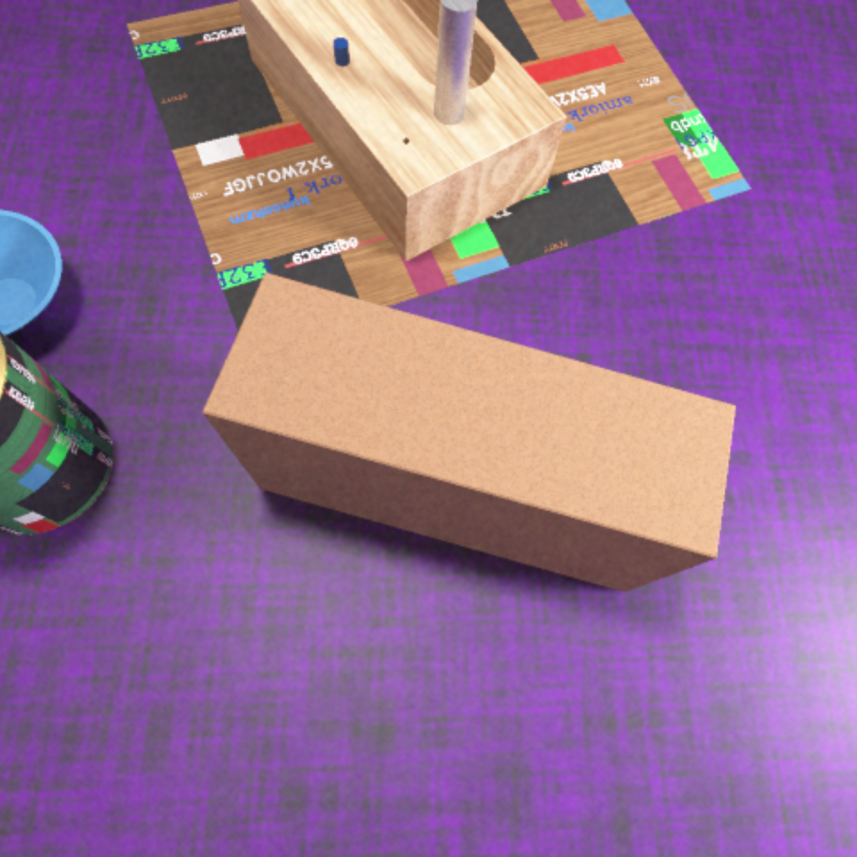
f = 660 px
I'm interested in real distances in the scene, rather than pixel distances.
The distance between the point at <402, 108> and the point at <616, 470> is 24.9 centimeters.
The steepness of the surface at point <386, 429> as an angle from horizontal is 0 deg.
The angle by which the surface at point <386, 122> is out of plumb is 90 deg.
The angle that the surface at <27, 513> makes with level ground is 90 deg.
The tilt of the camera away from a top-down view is 20 deg.
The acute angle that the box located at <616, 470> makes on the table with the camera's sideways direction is 16 deg.
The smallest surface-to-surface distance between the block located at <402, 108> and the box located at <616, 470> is 9.6 centimeters.
